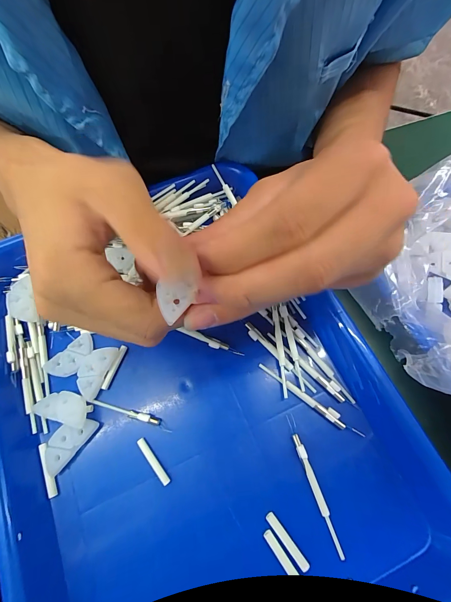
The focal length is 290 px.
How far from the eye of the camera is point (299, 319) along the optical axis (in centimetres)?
22.6

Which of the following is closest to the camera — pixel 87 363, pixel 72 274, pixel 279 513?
pixel 72 274

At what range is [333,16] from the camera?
0.163 metres

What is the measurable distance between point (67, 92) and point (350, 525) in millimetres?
313

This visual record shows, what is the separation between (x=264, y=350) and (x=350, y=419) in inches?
2.91

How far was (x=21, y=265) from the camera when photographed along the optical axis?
0.249m

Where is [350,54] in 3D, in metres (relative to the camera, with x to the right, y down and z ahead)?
(0.081, -0.160, 0.189)

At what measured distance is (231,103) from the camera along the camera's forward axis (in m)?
0.192

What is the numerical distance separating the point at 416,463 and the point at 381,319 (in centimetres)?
9.0

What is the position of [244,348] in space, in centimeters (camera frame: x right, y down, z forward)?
(1.5, 3.6, 22.4)

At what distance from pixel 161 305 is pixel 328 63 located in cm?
19.1

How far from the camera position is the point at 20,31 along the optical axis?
5.50 inches

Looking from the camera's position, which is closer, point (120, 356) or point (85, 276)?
point (85, 276)

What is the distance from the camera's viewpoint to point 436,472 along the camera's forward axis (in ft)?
0.558

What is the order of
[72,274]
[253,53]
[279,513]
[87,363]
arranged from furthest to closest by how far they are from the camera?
[87,363], [279,513], [253,53], [72,274]

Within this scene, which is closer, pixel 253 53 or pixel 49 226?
pixel 49 226

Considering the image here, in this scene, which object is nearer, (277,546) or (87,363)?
(277,546)

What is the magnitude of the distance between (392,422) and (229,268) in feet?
0.516

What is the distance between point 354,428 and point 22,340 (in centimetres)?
25.2

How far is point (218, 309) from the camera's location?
0.136 meters

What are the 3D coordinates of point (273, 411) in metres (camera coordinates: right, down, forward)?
(0.035, 0.079, 0.208)

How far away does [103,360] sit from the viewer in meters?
0.214

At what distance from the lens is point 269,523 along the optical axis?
7.05 inches
